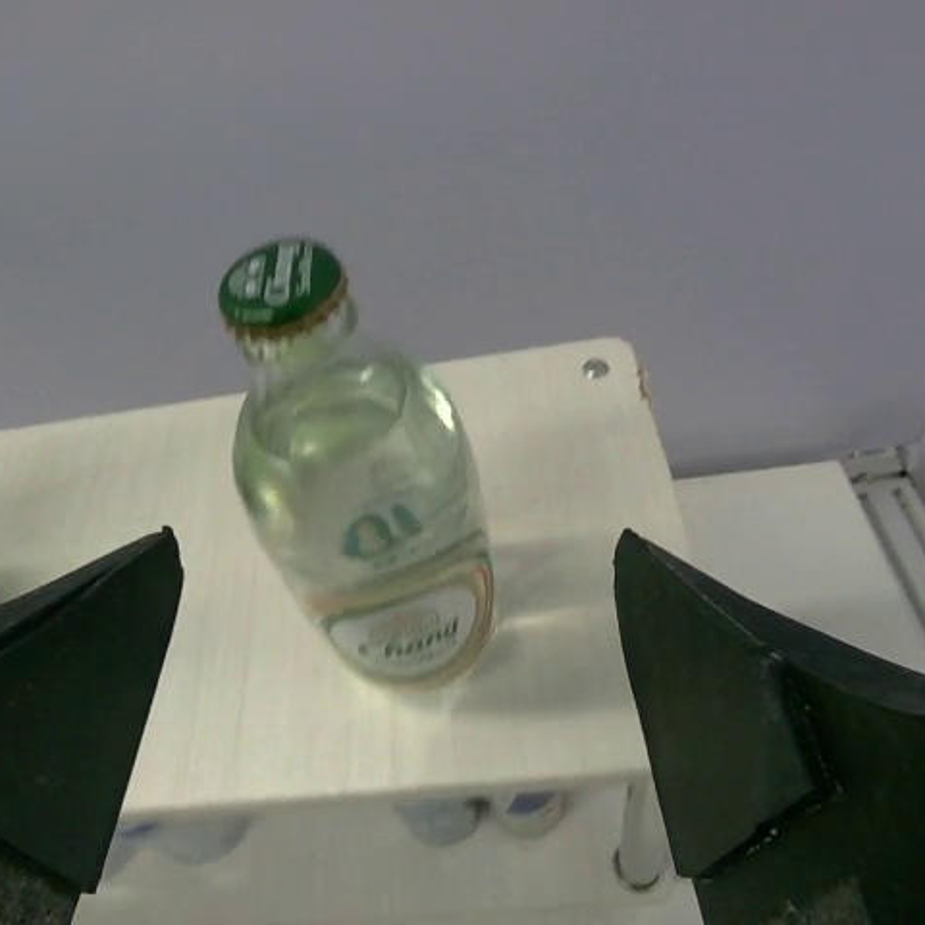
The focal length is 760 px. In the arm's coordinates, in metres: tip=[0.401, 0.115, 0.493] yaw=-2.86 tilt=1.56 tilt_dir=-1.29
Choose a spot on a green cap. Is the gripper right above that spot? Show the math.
Green cap: pixel (282, 288)
Spot straight below the gripper: (484, 769)
Offset right in the image ≈ -0.018 m
Offset up in the image ≈ 0.046 m
Image right, in the arm's axes = (cos(yaw), sin(yaw)) = (cos(-2.86), sin(-2.86)) = (-0.961, -0.278)
Image up, in the arm's axes = (-sin(yaw), cos(yaw)) = (0.278, -0.961)
Move = offset right × image right + offset up × image up = -0.018 × (-0.961, -0.278) + 0.046 × (0.278, -0.961) = (0.030, -0.039) m
Target = tip + move = (0.401, 0.115) + (0.030, -0.039) = (0.431, 0.076) m
Length of the move = √(0.030² + (-0.039)²) = 0.049 m
Lined up (within 0.02 m)? 0.049 ≥ 0.02, so no
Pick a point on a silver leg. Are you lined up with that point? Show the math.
Silver leg: pixel (642, 856)
Spot straight below the gripper: (484, 769)
Offset right in the image ≈ 0.060 m
Offset up in the image ≈ 0.013 m, after correcting for the viewing angle (in raw pixels, the point is below the landing spot)
Image right, in the arm's axes = (cos(yaw), sin(yaw)) = (cos(-2.86), sin(-2.86)) = (-0.961, -0.278)
Image up, in the arm's axes = (-sin(yaw), cos(yaw)) = (0.278, -0.961)
Move = offset right × image right + offset up × image up = 0.060 × (-0.961, -0.278) + 0.013 × (0.278, -0.961) = (-0.054, -0.029) m
Target = tip + move = (0.401, 0.115) + (-0.054, -0.029) = (0.347, 0.086) m
Length of the move = √((-0.054)² + (-0.029)²) = 0.061 m
Lined up (within 0.02 m)? 0.061 ≥ 0.02, so no
